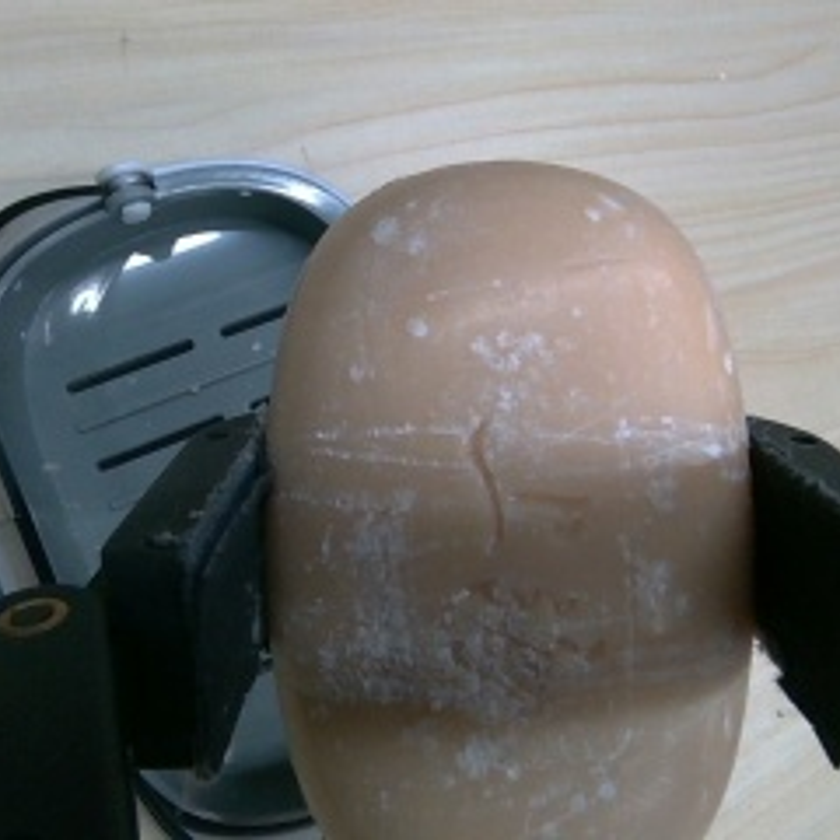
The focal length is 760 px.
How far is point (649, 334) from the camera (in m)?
0.08
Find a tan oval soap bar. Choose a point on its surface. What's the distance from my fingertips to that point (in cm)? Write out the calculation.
Where the fingertips would meet: at (503, 463), depth ≈ 11.2 cm
Tan oval soap bar: at (509, 435), depth ≈ 7.9 cm
Ahead = object depth - fingertip depth = 7.9 - 11.2 = -3.3 cm
Right of the fingertips ≈ -0.3 cm
Down from the fingertips ≈ -0.5 cm
Total distance = √(ahead² + right² + down²) = √((-3.3)² + (-0.3)² + (-0.5)²) = 3.4 cm
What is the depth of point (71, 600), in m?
0.07
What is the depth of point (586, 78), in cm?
25.2
